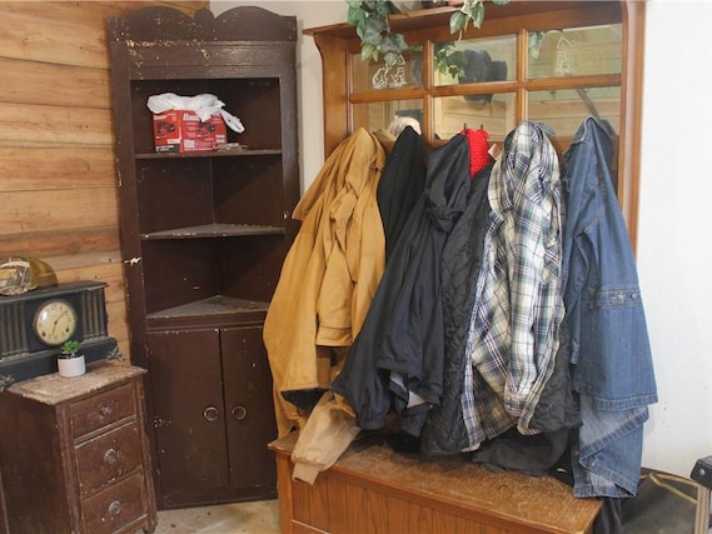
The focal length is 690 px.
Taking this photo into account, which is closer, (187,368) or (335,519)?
(335,519)

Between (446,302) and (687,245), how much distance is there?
69 centimetres

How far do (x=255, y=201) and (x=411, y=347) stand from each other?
1.15 meters

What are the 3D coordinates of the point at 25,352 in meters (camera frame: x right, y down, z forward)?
(-1.05, 0.27, 2.19)

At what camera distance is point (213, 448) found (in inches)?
107

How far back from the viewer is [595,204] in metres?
1.84

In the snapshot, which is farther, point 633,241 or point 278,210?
point 278,210

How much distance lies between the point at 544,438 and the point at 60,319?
1564 millimetres

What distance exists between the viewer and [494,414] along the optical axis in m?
1.99

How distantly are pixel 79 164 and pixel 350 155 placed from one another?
3.34 feet

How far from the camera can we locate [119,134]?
2.53 m

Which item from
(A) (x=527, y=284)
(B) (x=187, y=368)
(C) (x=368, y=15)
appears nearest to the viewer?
(A) (x=527, y=284)

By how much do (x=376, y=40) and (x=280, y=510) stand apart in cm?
157

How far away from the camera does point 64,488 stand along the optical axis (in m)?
2.11

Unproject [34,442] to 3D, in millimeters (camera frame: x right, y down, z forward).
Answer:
(-997, 543, 2142)

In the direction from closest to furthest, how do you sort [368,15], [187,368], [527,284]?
[527,284] < [368,15] < [187,368]

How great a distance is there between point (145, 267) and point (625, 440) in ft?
5.82

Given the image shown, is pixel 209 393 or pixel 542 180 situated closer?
pixel 542 180

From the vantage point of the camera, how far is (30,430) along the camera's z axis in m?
2.15

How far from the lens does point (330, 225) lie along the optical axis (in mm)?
2222

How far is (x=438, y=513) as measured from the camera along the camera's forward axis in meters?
1.95

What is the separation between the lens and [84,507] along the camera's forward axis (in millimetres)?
2165

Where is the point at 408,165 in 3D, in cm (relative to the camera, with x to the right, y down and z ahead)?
(17, -32, 219)
